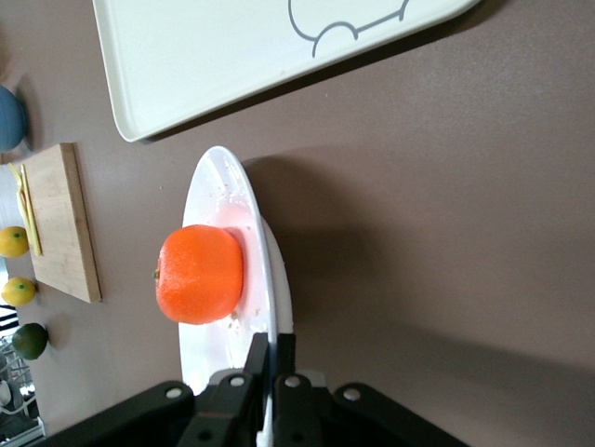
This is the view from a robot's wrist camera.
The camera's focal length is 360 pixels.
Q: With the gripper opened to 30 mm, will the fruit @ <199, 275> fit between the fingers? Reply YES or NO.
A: NO
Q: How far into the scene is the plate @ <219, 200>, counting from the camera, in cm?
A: About 24.8 cm
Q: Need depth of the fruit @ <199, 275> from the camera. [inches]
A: About 8.4 in
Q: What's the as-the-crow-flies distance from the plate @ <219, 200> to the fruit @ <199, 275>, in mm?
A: About 58 mm
